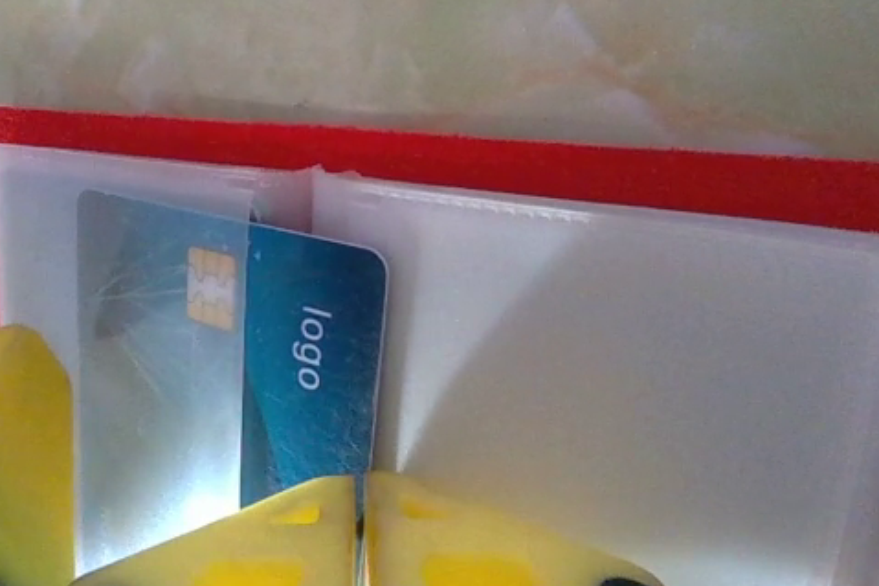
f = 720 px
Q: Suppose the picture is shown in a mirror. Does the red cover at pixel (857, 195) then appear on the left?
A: yes
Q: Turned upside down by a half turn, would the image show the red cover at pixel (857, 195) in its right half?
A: no
